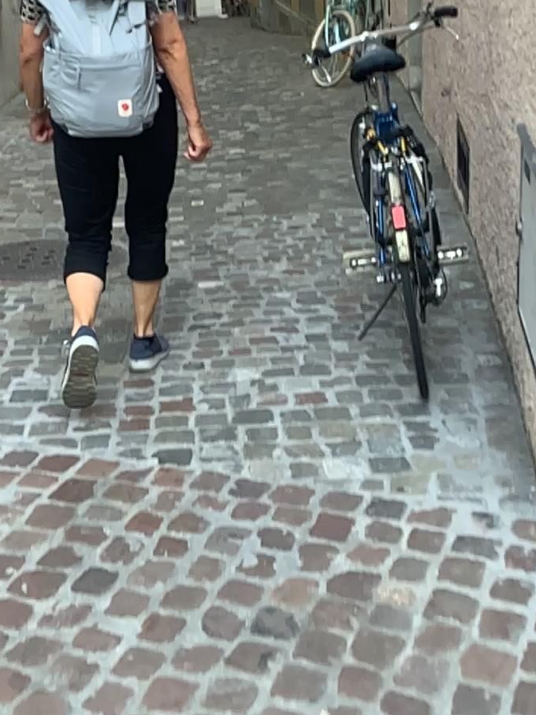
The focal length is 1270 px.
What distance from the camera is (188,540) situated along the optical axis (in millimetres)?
2811

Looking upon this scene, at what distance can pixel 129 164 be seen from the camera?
3.56m

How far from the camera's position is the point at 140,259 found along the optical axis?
375cm

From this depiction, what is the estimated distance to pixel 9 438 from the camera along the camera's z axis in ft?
10.7

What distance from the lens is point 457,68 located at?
431cm

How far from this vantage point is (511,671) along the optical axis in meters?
2.39

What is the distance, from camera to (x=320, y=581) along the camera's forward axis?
8.73 feet

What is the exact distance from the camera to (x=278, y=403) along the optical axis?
3.44 metres

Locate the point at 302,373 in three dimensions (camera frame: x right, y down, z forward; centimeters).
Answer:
(10, 4, 362)

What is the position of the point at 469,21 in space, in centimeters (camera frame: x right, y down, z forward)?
(67, -111, 409)

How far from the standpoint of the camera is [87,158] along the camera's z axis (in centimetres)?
351
